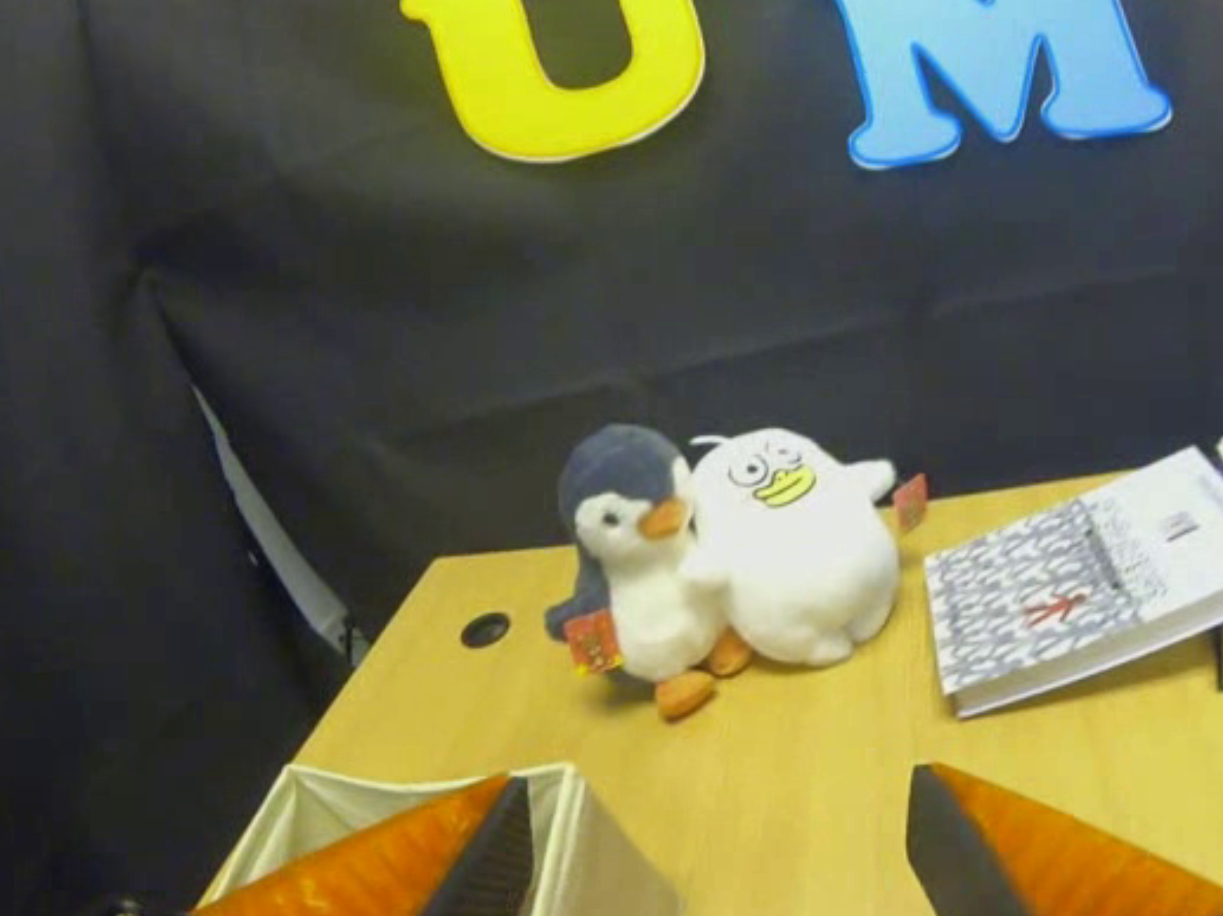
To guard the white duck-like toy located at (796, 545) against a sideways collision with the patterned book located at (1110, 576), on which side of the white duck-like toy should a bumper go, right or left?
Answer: Right
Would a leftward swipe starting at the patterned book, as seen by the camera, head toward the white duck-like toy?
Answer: Yes
